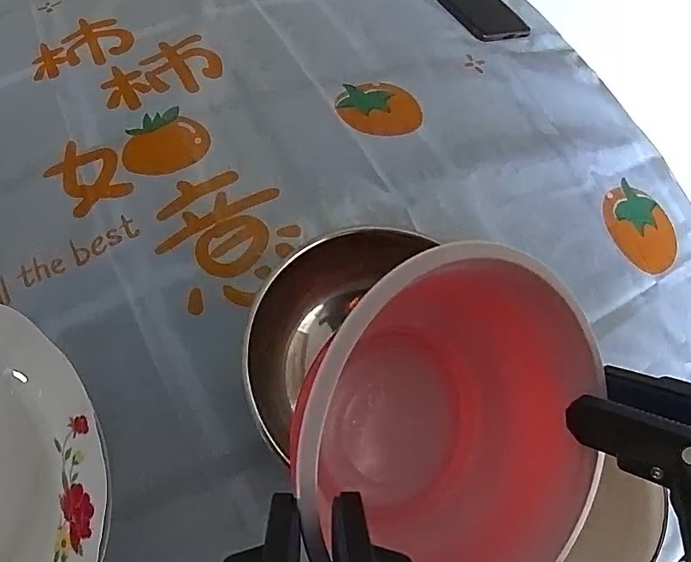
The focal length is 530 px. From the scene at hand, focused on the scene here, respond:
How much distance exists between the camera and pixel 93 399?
237mm

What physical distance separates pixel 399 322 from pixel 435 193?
0.599 feet

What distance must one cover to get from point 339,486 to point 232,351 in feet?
0.404

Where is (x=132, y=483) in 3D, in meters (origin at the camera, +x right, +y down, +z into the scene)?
(-0.103, 0.095, 0.224)

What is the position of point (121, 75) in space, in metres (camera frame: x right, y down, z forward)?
(-0.155, -0.153, 0.333)

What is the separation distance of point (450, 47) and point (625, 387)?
1.150ft

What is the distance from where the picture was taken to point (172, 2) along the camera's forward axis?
37.8 centimetres

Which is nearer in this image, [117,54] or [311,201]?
[311,201]

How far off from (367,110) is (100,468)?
0.284m

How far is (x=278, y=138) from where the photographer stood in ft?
1.084

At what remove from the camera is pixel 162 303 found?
0.267m

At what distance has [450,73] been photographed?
0.400 meters

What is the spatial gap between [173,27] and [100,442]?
31.9cm

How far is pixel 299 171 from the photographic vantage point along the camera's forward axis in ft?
1.055

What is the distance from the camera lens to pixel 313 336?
0.774 feet

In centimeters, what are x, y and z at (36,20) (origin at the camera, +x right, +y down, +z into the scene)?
(-24.8, -23.3, 34.8)

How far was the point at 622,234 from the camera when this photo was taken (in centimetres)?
37.0

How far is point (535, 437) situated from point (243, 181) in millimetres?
221

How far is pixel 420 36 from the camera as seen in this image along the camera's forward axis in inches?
16.35

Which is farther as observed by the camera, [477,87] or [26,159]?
[477,87]

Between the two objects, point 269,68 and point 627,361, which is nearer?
point 627,361

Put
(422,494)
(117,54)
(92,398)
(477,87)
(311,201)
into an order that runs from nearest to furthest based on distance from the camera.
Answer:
(422,494)
(92,398)
(311,201)
(117,54)
(477,87)

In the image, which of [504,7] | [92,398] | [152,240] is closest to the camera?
[92,398]
